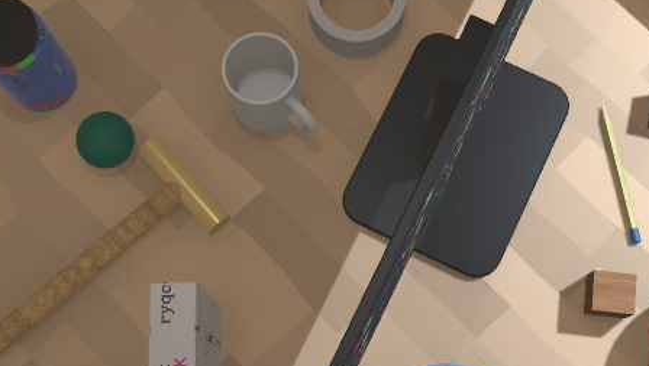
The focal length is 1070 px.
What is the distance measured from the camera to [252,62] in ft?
3.54

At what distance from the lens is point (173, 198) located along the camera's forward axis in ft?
3.45

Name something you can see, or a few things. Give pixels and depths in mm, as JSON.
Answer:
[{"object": "block", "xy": [610, 294], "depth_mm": 1007}, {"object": "hammer", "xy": [100, 253], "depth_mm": 1040}]

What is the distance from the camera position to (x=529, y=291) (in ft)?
3.44

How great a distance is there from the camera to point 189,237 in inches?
42.03

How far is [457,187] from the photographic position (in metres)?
1.06
